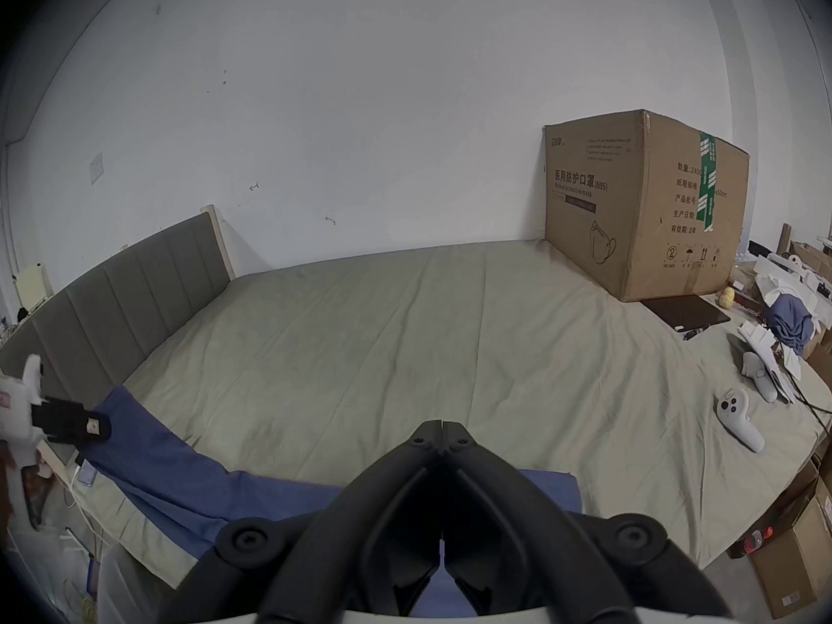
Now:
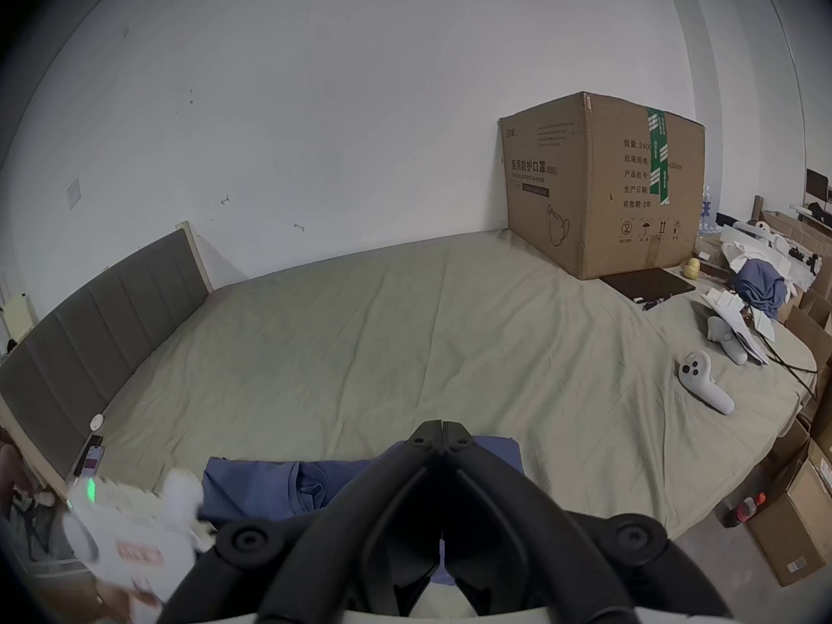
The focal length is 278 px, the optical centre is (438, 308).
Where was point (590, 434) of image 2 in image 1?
[638, 468]
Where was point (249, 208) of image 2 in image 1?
[280, 196]
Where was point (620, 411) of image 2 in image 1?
[665, 445]
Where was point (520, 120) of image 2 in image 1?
[568, 130]
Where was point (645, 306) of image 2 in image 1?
[685, 336]
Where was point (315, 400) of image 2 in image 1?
[352, 414]
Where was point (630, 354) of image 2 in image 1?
[673, 385]
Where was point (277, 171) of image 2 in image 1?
[311, 160]
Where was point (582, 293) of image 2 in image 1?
[625, 317]
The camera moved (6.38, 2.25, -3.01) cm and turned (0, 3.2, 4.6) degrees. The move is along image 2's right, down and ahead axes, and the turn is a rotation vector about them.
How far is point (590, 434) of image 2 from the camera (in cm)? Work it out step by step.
Match in image 1: (638, 468)
Lens distortion: too large to triangulate
Depth ~ 31.1 cm
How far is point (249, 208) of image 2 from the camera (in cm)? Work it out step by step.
Match in image 1: (280, 196)
Lens distortion: too large to triangulate
Depth ~ 100.1 cm
